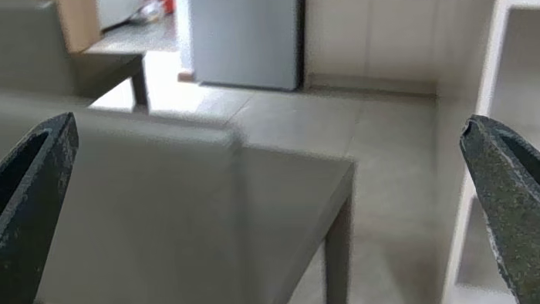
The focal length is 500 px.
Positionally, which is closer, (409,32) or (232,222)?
(232,222)

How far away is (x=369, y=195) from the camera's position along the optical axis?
1.77m

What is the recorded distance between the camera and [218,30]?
269.9cm

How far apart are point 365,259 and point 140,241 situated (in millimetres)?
1103

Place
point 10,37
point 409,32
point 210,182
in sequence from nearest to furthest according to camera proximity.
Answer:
point 210,182 → point 10,37 → point 409,32

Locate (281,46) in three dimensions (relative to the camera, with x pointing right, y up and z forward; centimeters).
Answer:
(5.8, 56.0, 264.9)

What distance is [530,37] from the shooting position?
1.09 meters

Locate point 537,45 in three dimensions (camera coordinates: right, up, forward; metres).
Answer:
(0.567, 0.227, 1.097)

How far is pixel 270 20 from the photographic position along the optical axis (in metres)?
2.60

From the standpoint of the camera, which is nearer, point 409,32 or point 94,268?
point 94,268

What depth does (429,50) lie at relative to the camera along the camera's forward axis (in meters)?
2.52

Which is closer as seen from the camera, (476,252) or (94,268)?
(94,268)

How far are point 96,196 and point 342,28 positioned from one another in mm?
2327

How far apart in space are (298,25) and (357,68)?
1.294ft

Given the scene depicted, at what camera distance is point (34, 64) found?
1043 millimetres

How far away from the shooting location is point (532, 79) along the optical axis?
1.13 meters

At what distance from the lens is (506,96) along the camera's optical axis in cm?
115.4

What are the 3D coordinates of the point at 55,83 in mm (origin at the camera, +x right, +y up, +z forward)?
(-470, 150, 1056)

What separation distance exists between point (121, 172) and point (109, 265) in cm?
11.6

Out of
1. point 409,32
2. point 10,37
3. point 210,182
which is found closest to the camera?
point 210,182

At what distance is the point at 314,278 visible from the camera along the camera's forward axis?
137.6 cm

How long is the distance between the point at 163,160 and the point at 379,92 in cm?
238.7

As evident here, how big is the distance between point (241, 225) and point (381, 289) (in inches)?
40.55
